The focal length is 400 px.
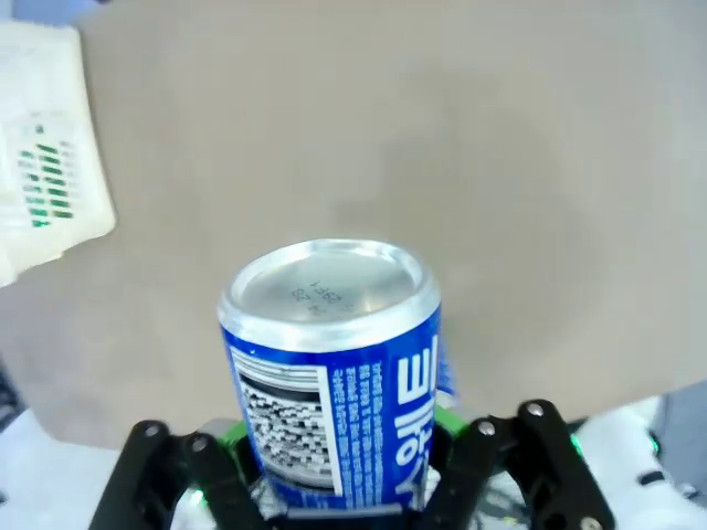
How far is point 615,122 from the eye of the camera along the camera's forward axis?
0.308m

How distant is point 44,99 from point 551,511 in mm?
473

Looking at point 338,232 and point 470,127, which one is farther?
point 338,232

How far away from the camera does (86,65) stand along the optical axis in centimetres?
33.4

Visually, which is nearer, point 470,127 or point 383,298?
point 383,298

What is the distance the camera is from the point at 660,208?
0.329m

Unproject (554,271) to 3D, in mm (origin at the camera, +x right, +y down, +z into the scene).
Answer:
(199, -3, 365)

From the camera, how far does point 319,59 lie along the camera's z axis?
0.322 m

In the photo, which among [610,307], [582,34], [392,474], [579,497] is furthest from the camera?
[610,307]

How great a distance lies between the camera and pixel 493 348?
40.0 centimetres

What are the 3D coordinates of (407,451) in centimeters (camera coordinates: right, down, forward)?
(1.3, 4.4, 9.1)

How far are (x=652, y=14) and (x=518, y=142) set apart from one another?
225 millimetres

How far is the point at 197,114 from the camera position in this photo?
34.7cm

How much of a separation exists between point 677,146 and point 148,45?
0.557 m

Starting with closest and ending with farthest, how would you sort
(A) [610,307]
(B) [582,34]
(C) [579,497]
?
(C) [579,497] → (B) [582,34] → (A) [610,307]

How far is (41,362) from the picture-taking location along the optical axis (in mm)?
484

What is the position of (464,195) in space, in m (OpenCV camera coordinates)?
(0.100, -0.071, 0.351)

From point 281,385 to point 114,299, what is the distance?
441 mm

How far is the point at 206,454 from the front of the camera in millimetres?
93

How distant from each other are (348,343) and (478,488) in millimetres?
47

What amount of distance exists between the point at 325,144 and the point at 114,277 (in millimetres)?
292

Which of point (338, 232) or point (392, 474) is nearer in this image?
point (392, 474)

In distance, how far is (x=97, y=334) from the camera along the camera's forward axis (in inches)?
17.59
